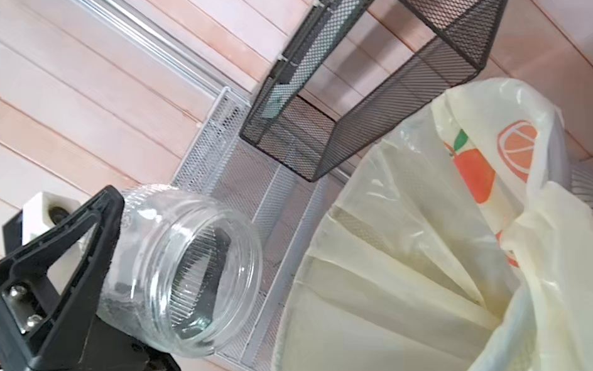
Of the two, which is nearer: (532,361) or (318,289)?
(532,361)

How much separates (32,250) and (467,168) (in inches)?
11.53

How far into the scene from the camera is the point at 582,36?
465 mm

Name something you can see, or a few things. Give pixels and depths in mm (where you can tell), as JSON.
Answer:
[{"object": "clear jar", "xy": [189, 285]}, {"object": "floppy liner", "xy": [405, 324], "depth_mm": 381}]

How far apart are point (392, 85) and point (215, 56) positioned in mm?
352

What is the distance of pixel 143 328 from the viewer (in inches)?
7.93

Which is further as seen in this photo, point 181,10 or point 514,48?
point 181,10

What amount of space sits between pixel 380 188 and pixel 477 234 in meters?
0.091

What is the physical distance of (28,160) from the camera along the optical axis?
65.1cm

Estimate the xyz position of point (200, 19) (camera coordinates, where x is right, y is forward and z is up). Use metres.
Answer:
(-0.153, 0.705, 0.239)

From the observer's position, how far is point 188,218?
0.208 metres

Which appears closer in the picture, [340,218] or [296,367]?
[296,367]

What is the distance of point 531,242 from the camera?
16.5 cm

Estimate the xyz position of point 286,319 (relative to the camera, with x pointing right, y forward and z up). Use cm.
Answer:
(-1.0, 37.5, -11.6)

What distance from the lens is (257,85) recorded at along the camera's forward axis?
0.772 m

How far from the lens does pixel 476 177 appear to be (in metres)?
0.330

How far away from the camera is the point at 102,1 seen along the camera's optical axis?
2.407 ft

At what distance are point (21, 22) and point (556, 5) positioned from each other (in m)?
0.749
